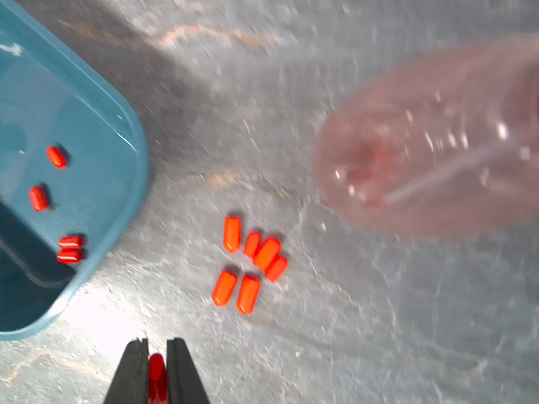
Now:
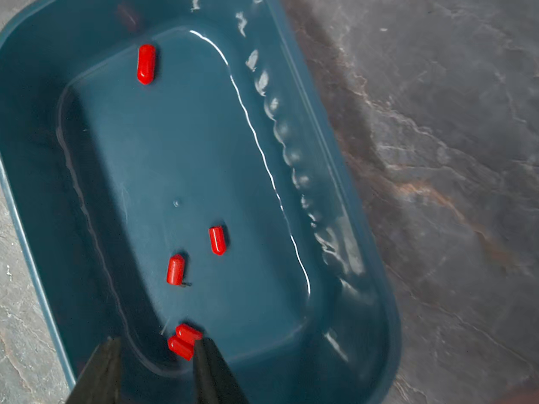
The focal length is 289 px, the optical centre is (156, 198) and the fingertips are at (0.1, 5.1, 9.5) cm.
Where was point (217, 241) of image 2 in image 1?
[56, 159]
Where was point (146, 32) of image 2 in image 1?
out of view
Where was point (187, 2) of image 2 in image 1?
out of view
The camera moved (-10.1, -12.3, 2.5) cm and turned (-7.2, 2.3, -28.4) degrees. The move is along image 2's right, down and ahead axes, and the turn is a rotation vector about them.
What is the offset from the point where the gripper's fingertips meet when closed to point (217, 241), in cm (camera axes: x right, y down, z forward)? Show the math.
Same point in image 1: (56, 159)
Lens distortion: small
Corrected for the turn = (56, 159) rotated by (7.2, -2.3, 28.4) degrees = (81, 73)
Disparity in y = 73 − 241 = -168 px
Pixels from centre = 73 − 198 = -125 px
Depth = (focal length × move down − pixels from centre × move ahead) ÷ disparity = (289 × (-12.3) − (-125) × 2.5) ÷ (-168) = (-3554.7 − (-312.5)) ÷ (-168) = -3242.2 ÷ (-168) = 19.3 cm
Right of the camera ≈ 4.0 cm
Down from the camera ≈ 2.7 cm
From the fingertips = (right, down, depth) − fingertips = (4.0, 2.7, 19.3) − (0.1, 5.1, 9.5) = (3.9, -2.4, 9.8) cm
Between the fingers? no
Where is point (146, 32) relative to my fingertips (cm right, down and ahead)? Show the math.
Same point in image 1: out of view, so can't triangulate
Estimated depth ≈ 20.6 cm
Right of the camera ≈ -0.7 cm
Down from the camera ≈ -11.0 cm
From the fingertips = (right, down, depth) − fingertips = (-0.7, -11.0, 20.6) − (0.1, 5.1, 9.5) = (-0.8, -16.1, 11.1) cm
Between the fingers? no
